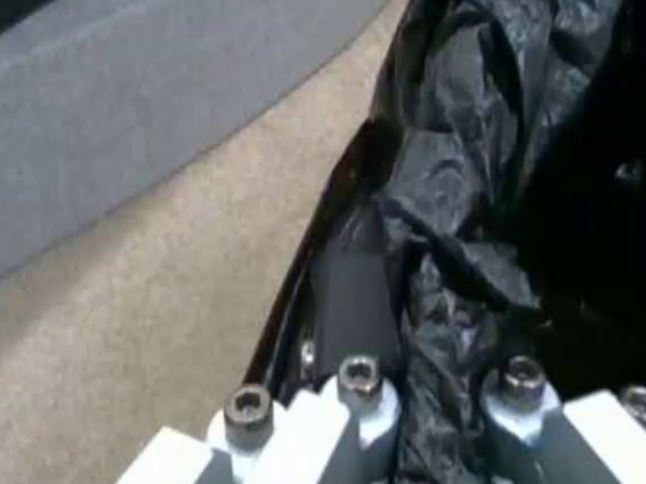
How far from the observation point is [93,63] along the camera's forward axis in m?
0.479

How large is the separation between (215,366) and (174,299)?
0.069 metres

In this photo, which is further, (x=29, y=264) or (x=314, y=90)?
(x=314, y=90)

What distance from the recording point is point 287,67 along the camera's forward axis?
674 mm

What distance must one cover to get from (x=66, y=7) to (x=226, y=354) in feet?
0.851

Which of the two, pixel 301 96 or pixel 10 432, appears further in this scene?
pixel 301 96

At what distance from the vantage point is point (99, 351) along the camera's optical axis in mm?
515

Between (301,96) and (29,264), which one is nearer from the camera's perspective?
(29,264)

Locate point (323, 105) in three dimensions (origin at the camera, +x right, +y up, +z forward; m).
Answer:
(0.003, 0.129, 0.706)

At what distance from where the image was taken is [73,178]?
1.735ft

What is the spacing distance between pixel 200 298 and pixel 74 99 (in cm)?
17.5

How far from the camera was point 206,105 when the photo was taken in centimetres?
60.3

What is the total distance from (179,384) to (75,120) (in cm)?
19.7

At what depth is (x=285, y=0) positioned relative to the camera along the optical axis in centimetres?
61.3

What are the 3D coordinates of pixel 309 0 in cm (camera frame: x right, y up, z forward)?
(-1.3, 20.9, 64.3)

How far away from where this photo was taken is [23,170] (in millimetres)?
485

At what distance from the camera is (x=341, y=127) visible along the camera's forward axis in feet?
2.263
